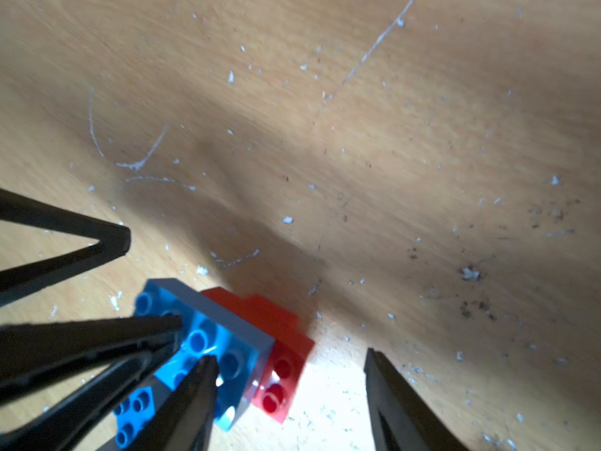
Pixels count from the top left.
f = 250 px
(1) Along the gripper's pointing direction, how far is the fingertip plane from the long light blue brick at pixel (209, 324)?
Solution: 0.013 metres.
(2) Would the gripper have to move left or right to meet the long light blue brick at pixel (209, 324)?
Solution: Hmm, left.
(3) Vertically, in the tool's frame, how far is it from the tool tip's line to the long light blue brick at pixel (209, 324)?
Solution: 0.006 metres up relative to the gripper axis.
